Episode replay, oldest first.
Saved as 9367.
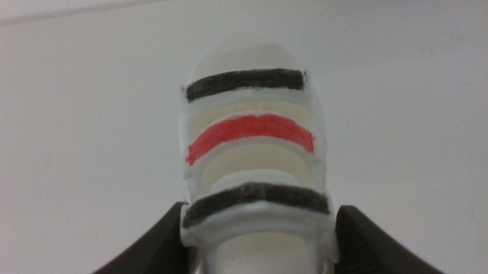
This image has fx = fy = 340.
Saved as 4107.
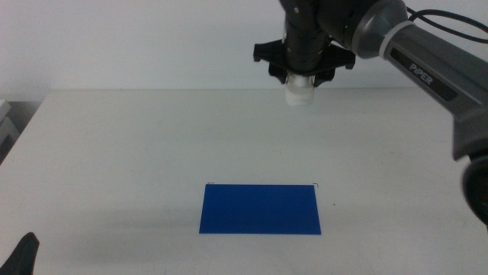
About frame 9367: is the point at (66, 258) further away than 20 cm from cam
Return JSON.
{"result": true}
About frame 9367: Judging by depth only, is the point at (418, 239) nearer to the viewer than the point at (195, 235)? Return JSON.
{"result": false}
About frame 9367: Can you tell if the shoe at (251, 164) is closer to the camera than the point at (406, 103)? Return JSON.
{"result": true}
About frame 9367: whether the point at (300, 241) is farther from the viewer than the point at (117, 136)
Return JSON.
{"result": false}
